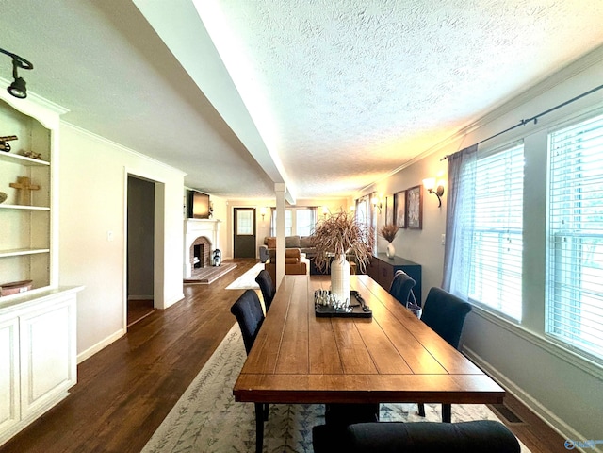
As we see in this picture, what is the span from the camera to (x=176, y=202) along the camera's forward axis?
5.00 metres

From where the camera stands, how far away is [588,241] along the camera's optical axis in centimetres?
170

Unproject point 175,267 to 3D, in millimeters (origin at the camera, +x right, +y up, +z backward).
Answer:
(-2335, -761, -4961)

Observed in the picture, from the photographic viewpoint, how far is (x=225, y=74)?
1.53 m

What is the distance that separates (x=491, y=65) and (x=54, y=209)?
344 cm

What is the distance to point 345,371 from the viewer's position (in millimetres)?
1173

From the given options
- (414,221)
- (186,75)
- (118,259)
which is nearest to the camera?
(186,75)

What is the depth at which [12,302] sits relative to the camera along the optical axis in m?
1.82

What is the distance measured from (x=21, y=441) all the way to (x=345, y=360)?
227cm

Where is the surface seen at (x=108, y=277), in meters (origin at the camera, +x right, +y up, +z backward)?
(-2.34, -0.62, -3.25)

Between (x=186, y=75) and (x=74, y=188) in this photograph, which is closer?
(x=186, y=75)

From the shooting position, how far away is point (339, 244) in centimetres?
200

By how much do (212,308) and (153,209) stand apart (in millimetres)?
2249

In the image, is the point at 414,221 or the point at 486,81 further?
the point at 414,221

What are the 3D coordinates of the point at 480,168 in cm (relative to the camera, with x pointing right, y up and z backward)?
(183, 59, -274)

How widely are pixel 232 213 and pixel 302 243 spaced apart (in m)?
3.22

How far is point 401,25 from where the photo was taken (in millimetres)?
1360

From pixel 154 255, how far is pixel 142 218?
1.05 m

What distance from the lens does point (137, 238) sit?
509 cm

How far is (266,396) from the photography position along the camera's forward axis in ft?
3.39

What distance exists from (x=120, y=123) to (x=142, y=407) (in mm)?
2514

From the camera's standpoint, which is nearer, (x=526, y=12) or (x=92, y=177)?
(x=526, y=12)

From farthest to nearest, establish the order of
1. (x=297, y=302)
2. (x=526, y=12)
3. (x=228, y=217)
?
1. (x=228, y=217)
2. (x=297, y=302)
3. (x=526, y=12)
